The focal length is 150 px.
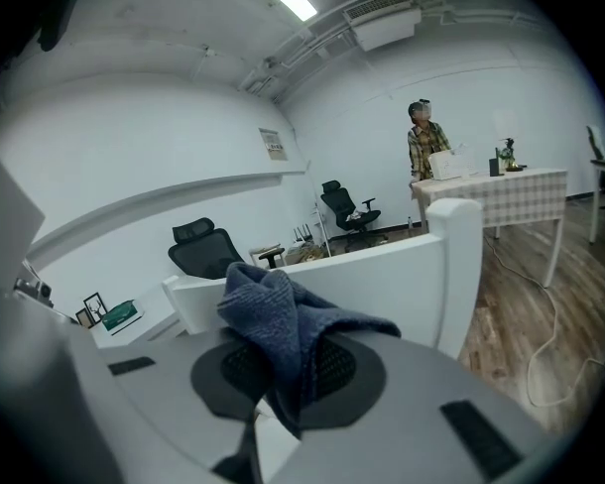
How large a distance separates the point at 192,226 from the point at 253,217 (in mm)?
798

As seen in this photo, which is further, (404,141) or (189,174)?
(404,141)

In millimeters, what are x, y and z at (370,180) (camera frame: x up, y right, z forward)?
(978, 1072, 2187)

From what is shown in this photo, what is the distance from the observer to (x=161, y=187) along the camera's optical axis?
899 millimetres

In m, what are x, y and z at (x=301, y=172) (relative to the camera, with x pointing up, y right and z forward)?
(1.241, -0.020, 2.541)

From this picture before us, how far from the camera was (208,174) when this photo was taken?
1.25 m

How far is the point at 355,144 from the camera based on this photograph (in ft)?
6.85

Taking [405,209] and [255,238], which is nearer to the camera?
[255,238]

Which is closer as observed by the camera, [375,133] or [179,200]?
[179,200]

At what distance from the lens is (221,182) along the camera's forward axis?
150.6 centimetres

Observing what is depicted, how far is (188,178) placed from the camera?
1097 millimetres

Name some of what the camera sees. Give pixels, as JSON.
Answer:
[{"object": "dark blue cloth", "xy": [280, 325]}]

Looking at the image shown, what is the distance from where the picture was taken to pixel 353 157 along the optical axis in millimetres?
2184

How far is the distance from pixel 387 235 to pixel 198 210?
2.51 metres

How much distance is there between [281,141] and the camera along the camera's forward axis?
7.343 ft

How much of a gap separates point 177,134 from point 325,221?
8.263 feet

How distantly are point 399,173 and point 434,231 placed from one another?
2.49 metres

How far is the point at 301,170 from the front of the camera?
253.1 cm
